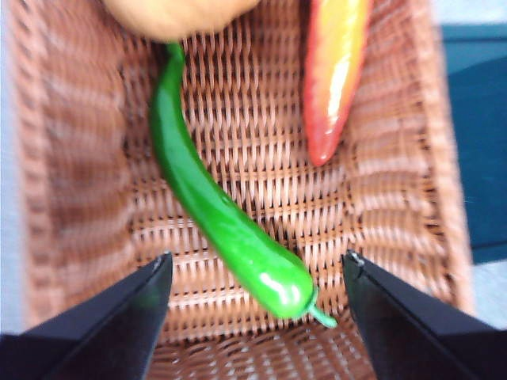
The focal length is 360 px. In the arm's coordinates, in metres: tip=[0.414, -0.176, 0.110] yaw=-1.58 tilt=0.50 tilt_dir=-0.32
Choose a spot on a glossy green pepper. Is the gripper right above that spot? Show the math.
Glossy green pepper: pixel (213, 214)
Spot straight below the gripper: (244, 255)
Gap right in the image ≈ -0.015 m
Gap up in the image ≈ 0.020 m
Image right, in the arm's axes = (cos(yaw), sin(yaw)) = (cos(-1.58), sin(-1.58)) = (-0.009, -1.000)
Image up, in the arm's axes = (-sin(yaw), cos(yaw)) = (1.000, -0.009)
Move = gap right * image right + gap up * image up = -0.015 * (-0.009, -1.000) + 0.020 * (1.000, -0.009) = (0.020, 0.015) m
Goal = tip + move = (0.414, -0.176) + (0.020, 0.015) = (0.434, -0.161) m
Distance to move = sqrt(0.020^2 + 0.015^2) = 0.025 m
Lined up (within 0.02 m)? 0.025 >= 0.02, so no
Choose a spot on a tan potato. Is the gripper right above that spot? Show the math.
Tan potato: pixel (173, 12)
Spot straight below the gripper: (244, 255)
Gap right in the image ≈ -0.036 m
Gap up in the image ≈ 0.122 m
Image right, in the arm's axes = (cos(yaw), sin(yaw)) = (cos(-1.58), sin(-1.58)) = (-0.009, -1.000)
Image up, in the arm's axes = (-sin(yaw), cos(yaw)) = (1.000, -0.009)
Move = gap right * image right + gap up * image up = -0.036 * (-0.009, -1.000) + 0.122 * (1.000, -0.009) = (0.122, 0.035) m
Goal = tip + move = (0.414, -0.176) + (0.122, 0.035) = (0.536, -0.141) m
Distance to move = sqrt(0.122^2 + 0.035^2) = 0.127 m
Lined up (within 0.02 m)? 0.127 >= 0.02, so no
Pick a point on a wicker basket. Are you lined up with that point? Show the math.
Wicker basket: pixel (380, 198)
Spot straight below the gripper: (244, 255)
Gap right in the image ≈ 0.086 m
Gap up in the image ≈ 0.031 m
Image right, in the arm's axes = (cos(yaw), sin(yaw)) = (cos(-1.58), sin(-1.58)) = (-0.009, -1.000)
Image up, in the arm's axes = (-sin(yaw), cos(yaw)) = (1.000, -0.009)
Move = gap right * image right + gap up * image up = 0.086 * (-0.009, -1.000) + 0.031 * (1.000, -0.009) = (0.030, -0.086) m
Goal = tip + move = (0.414, -0.176) + (0.030, -0.086) = (0.444, -0.262) m
Distance to move = sqrt(0.030^2 + (-0.086)^2) = 0.091 m
Lined up (within 0.02 m)? 0.091 >= 0.02, so no
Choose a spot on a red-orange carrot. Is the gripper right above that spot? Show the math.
Red-orange carrot: pixel (333, 72)
Spot straight below the gripper: (244, 255)
Gap right in the image ≈ 0.052 m
Gap up in the image ≈ 0.102 m
Image right, in the arm's axes = (cos(yaw), sin(yaw)) = (cos(-1.58), sin(-1.58)) = (-0.009, -1.000)
Image up, in the arm's axes = (-sin(yaw), cos(yaw)) = (1.000, -0.009)
Move = gap right * image right + gap up * image up = 0.052 * (-0.009, -1.000) + 0.102 * (1.000, -0.009) = (0.102, -0.053) m
Goal = tip + move = (0.414, -0.176) + (0.102, -0.053) = (0.516, -0.229) m
Distance to move = sqrt(0.102^2 + (-0.053)^2) = 0.115 m
Lined up (within 0.02 m)? 0.115 >= 0.02, so no
